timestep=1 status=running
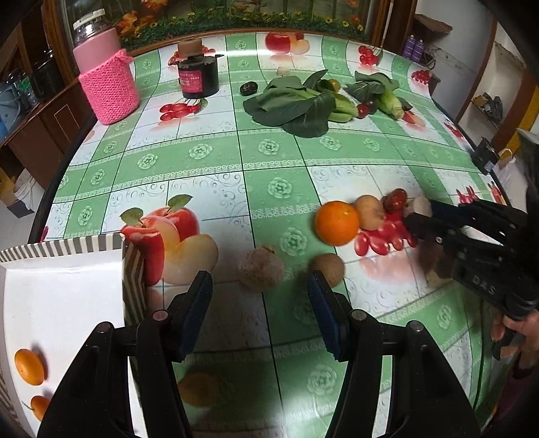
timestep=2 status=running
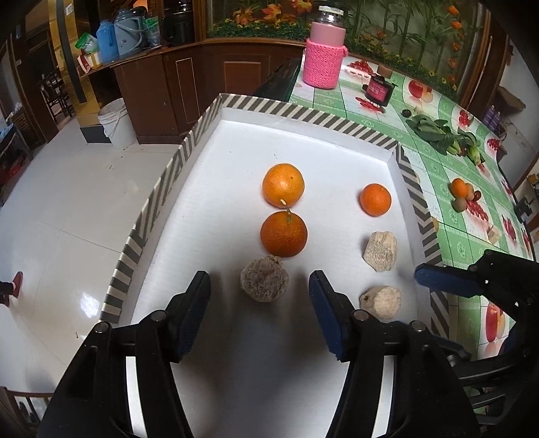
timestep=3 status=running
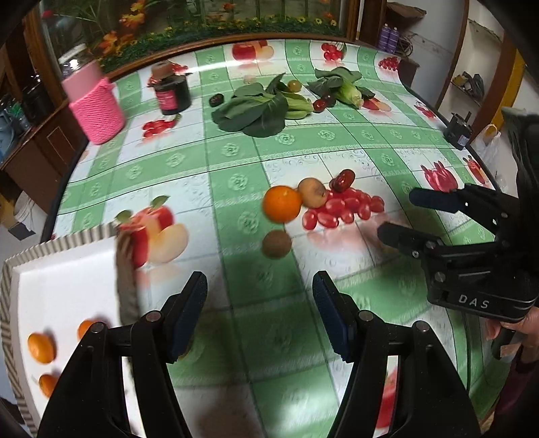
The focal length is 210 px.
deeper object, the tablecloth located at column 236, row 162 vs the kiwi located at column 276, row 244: The tablecloth
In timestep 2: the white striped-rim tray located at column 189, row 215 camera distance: 0.15 meters
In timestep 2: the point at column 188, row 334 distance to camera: 0.08 meters
